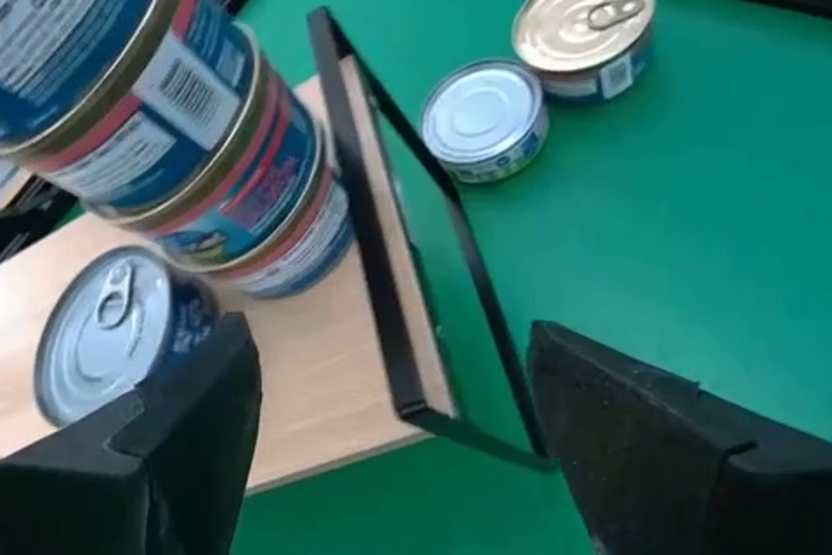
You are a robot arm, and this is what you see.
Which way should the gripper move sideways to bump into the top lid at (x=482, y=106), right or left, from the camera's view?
right
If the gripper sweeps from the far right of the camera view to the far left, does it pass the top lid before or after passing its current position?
before
